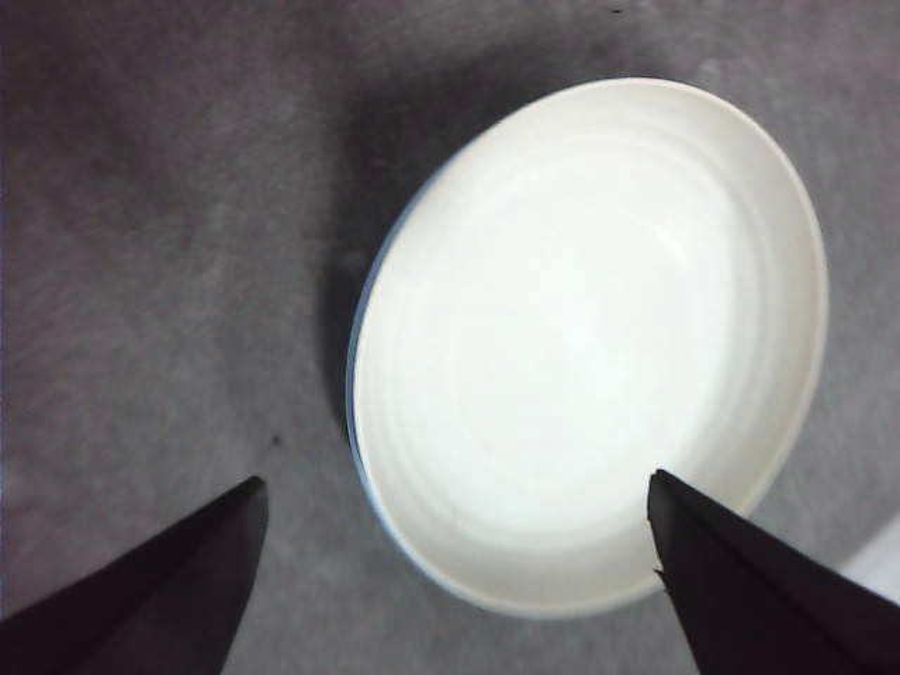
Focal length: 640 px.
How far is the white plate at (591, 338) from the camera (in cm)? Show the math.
True span ≈ 21.0 cm
Opposite edges: (382, 520), (795, 170)
Span in pixels = sqrt((795 - 382)^2 + (520 - 170)^2) = 541 px
Depth = focal length * true span / span in pixels = 640 * 21.0 / 541 = 24.8 cm
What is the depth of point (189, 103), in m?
0.19
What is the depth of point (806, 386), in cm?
28.9
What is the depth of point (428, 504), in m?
0.24
